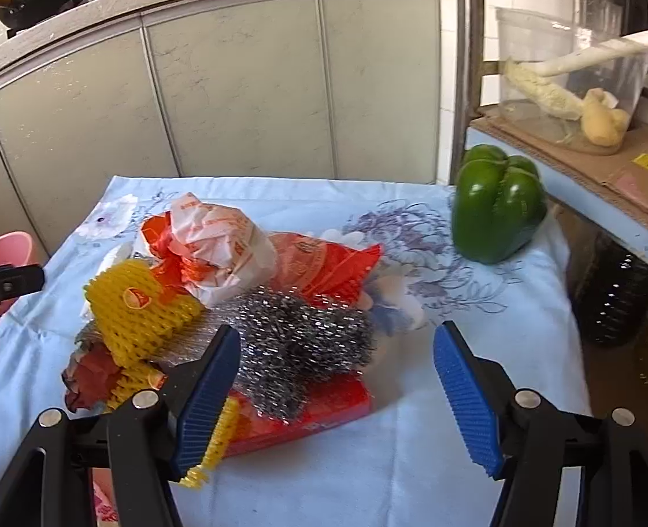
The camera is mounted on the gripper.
**Question:** Locate the steel wool ball with one point. Answer "skip" if you can't see it.
**Answer:** (303, 346)

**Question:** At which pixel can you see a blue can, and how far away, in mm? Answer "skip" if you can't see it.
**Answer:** skip

**Question:** Give me the depth of the spot at (80, 312).
**Answer:** 272 millimeters

**Question:** I wonder if the spot at (185, 399) is further away from the camera than the spot at (418, 67). Reply YES or NO.
**Answer:** NO

**Question:** At which pixel can you see the green pepper, and how far away, in mm? Answer "skip" if you can't see it.
**Answer:** (497, 210), 229 millimeters

